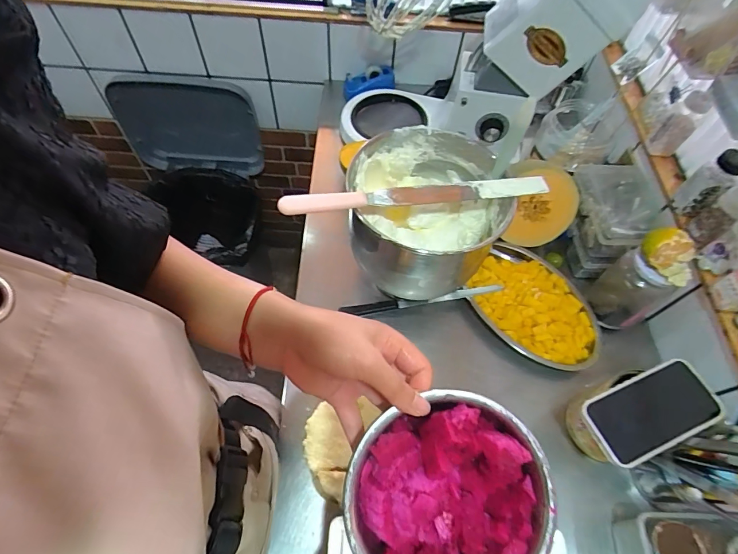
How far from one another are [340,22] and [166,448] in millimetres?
954

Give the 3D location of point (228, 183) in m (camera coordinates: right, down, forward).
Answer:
(-0.419, -0.277, 1.222)

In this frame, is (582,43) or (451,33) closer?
(582,43)

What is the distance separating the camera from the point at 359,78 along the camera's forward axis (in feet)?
3.156

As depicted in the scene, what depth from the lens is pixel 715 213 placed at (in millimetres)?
600

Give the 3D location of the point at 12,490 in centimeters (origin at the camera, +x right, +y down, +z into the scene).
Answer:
(-13.9, 8.4, 16.0)

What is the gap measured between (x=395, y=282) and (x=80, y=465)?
457 millimetres

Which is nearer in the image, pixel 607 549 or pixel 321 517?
pixel 321 517

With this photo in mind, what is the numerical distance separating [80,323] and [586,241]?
2.427ft

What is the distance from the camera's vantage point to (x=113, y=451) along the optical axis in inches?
7.51

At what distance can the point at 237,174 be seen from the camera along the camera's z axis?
124.9 centimetres

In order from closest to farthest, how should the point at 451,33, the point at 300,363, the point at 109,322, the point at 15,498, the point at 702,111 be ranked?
the point at 15,498
the point at 109,322
the point at 300,363
the point at 702,111
the point at 451,33

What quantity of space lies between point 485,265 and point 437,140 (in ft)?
0.762

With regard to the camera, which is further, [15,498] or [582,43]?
[582,43]

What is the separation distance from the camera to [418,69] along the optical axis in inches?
40.75

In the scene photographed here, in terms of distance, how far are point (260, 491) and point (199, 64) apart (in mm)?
977

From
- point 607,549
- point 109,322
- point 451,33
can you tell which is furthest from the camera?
point 451,33

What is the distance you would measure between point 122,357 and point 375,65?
92.3 cm

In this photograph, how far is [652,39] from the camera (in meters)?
0.812

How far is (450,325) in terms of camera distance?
70.3 centimetres

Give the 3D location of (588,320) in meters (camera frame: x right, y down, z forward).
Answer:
(0.362, 0.072, 0.673)

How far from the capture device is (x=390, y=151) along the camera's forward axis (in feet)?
2.068

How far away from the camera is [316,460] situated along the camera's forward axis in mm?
534
